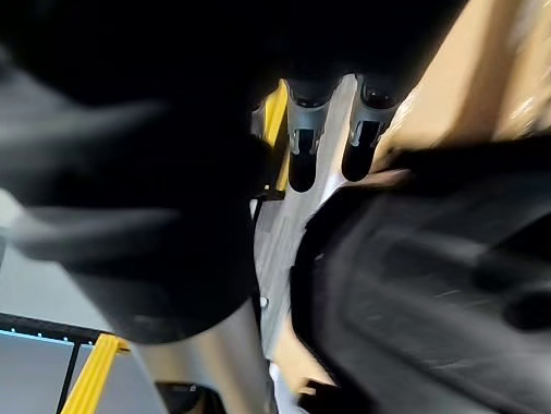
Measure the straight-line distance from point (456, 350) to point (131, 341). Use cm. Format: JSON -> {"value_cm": 16.8}
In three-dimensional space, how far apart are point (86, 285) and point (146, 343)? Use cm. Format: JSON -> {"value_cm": 2.1}
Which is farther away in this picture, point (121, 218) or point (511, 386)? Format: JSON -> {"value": "point (511, 386)"}
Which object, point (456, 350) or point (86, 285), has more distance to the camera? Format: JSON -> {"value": "point (456, 350)"}
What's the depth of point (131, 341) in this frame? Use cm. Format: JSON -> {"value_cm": 8.1}
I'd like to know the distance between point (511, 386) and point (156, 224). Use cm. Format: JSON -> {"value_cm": 17.5}
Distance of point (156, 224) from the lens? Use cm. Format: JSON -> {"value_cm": 6.5}
